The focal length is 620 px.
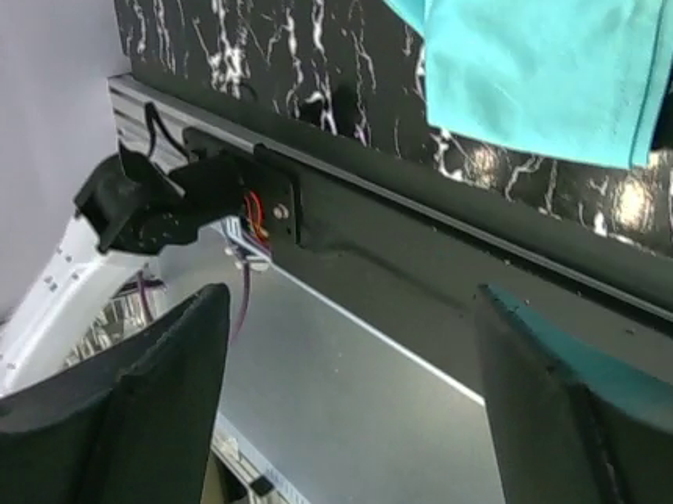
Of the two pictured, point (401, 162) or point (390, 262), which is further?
point (390, 262)

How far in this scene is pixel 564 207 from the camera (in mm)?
349

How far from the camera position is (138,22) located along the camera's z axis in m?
0.681

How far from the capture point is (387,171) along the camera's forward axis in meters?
0.459

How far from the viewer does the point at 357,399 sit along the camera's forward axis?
605mm

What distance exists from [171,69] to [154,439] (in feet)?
2.056

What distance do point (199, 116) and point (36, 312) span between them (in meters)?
0.248

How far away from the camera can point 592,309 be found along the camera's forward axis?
35.8 cm

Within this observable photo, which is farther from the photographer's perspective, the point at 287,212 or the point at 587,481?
the point at 287,212

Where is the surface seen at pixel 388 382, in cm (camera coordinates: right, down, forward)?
(4.7, 11.6, 55.2)

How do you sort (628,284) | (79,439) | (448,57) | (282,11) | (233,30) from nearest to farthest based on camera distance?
(79,439) < (448,57) < (628,284) < (282,11) < (233,30)

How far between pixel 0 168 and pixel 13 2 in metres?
0.200

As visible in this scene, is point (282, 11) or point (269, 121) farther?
point (269, 121)

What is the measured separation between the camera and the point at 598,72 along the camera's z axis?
0.912 ft

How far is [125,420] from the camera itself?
0.085 metres

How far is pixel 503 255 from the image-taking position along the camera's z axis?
0.398m

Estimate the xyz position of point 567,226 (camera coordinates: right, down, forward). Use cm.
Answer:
(13.5, -1.5, 35.4)

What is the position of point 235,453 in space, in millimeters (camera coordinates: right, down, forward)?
(-151, 300, 942)

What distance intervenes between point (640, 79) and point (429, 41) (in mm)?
103

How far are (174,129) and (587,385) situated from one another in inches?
26.38

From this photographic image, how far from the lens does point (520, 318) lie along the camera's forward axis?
114 millimetres

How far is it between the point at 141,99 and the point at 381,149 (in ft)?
1.344

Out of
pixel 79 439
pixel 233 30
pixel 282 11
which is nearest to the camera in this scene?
pixel 79 439
